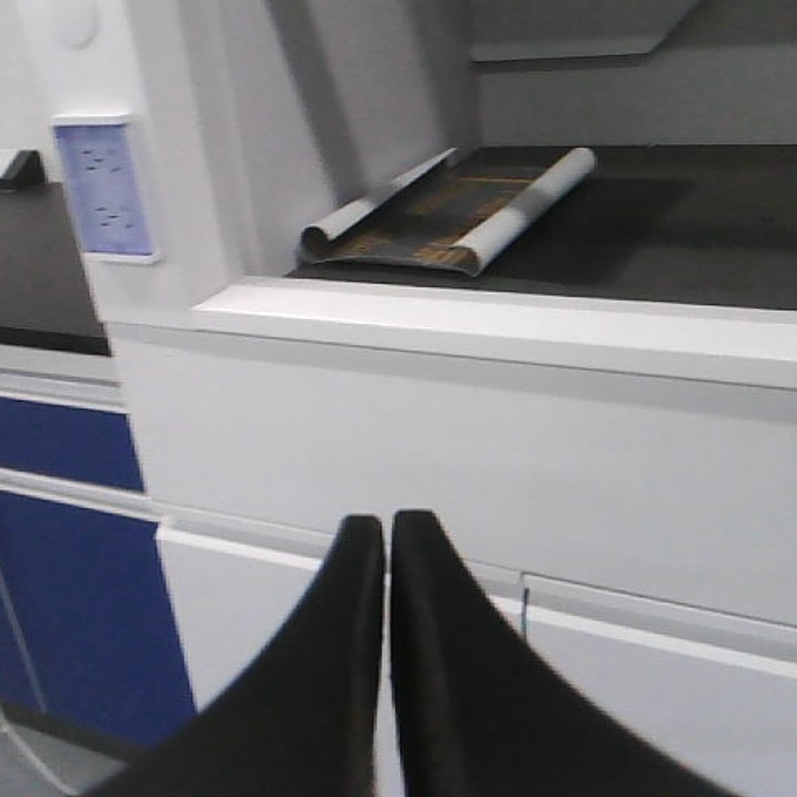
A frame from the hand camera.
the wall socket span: 10.5 cm
